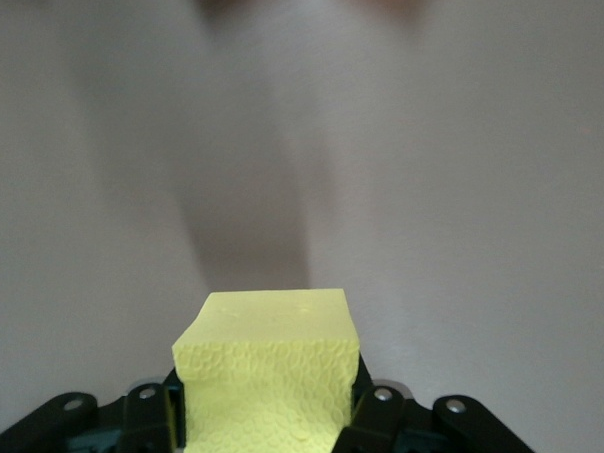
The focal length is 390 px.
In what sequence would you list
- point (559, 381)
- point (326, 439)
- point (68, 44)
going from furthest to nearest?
point (559, 381), point (68, 44), point (326, 439)

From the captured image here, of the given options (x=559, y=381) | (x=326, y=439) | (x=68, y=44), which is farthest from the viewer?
(x=559, y=381)

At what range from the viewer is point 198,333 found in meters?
0.13

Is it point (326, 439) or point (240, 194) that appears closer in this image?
point (326, 439)

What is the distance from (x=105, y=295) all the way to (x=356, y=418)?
0.687 feet

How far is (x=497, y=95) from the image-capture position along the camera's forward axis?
0.771 feet

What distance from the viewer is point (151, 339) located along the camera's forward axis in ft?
0.84

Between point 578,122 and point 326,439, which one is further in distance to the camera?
point 578,122

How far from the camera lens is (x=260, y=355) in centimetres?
12.3

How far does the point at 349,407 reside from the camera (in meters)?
0.12

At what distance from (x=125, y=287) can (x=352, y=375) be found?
18.5cm

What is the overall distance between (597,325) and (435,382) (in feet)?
0.36

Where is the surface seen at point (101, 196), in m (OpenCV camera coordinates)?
(-0.128, -0.019, 0.246)

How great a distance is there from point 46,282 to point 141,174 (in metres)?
0.10

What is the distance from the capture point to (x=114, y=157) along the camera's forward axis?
0.24 m

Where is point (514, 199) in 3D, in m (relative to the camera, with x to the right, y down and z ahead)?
(0.133, -0.017, 0.242)

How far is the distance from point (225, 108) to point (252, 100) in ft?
0.06

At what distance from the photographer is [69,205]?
0.25m

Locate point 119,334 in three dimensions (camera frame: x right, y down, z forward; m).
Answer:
(-0.122, 0.072, 0.257)

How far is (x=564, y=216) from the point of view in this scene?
24.3 cm

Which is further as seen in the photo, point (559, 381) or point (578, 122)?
point (559, 381)

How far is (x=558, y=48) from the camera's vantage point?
0.23m

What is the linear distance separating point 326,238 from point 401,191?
0.06 metres
